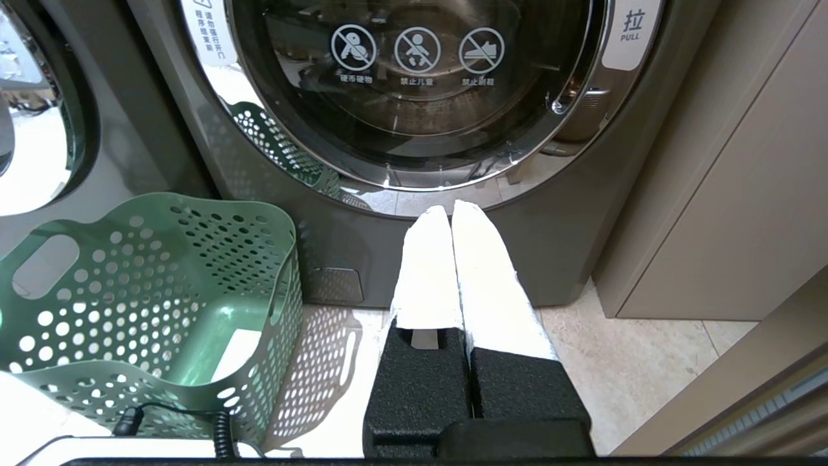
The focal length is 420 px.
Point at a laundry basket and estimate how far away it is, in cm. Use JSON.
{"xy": [179, 282], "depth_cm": 78.6}
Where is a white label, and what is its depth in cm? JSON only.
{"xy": [634, 28], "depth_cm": 45.2}
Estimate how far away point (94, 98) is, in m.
0.565
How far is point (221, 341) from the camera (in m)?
0.828
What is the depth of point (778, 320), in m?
0.350
